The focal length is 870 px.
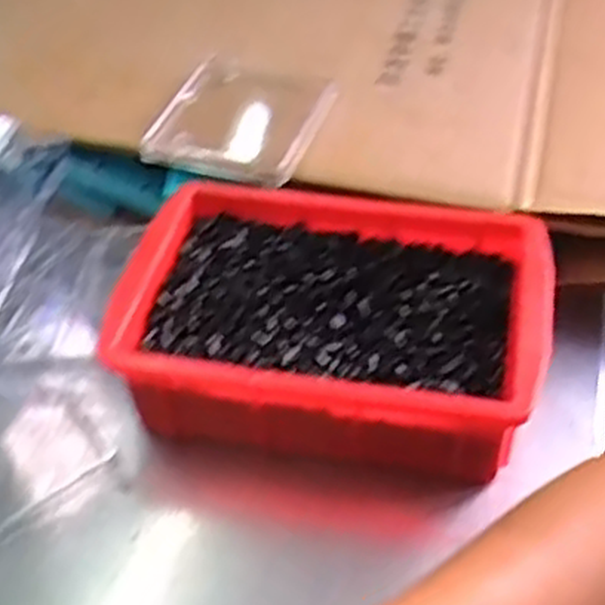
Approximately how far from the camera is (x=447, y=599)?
26.2cm

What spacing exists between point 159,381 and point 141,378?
10 mm

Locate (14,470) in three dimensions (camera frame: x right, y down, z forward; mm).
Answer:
(-145, 85, 442)

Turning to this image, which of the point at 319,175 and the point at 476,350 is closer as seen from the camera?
the point at 476,350

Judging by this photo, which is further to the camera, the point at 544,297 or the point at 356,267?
the point at 356,267

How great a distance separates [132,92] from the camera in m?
0.55

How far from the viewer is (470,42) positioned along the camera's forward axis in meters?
0.59

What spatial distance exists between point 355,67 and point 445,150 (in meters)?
0.09

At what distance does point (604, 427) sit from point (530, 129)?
186 millimetres

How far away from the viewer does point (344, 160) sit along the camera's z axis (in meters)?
0.49

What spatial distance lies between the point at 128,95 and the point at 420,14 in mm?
215

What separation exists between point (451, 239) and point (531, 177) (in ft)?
0.21

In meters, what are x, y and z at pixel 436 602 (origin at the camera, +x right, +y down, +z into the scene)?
(0.041, 0.091, 0.259)

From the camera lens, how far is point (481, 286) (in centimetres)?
44.8

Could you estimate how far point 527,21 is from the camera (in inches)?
23.72

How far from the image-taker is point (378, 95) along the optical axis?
1.765 ft

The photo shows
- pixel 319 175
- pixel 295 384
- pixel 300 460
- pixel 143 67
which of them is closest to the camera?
pixel 295 384

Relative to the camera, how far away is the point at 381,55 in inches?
22.57

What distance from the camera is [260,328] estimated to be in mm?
436

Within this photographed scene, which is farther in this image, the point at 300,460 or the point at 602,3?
the point at 602,3

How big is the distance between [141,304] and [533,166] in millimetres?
233

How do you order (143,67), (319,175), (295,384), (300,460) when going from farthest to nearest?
(143,67), (319,175), (300,460), (295,384)

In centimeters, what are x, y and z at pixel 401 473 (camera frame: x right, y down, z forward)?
(4.8, 8.4, 42.3)
